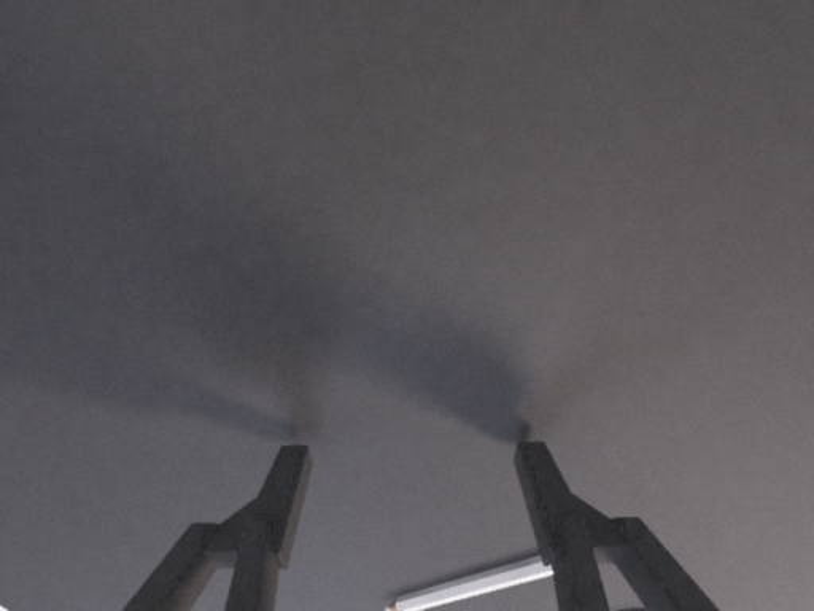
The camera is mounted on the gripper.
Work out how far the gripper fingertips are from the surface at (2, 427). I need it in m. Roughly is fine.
0.14 m from the fingertips.

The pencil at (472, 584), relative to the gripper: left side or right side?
Hmm, right.

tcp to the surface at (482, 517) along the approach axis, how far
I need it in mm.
6 mm along the approach axis.

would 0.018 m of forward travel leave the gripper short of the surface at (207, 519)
no

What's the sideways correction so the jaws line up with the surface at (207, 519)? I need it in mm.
My estimate is 91 mm to the left.

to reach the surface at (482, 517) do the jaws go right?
yes

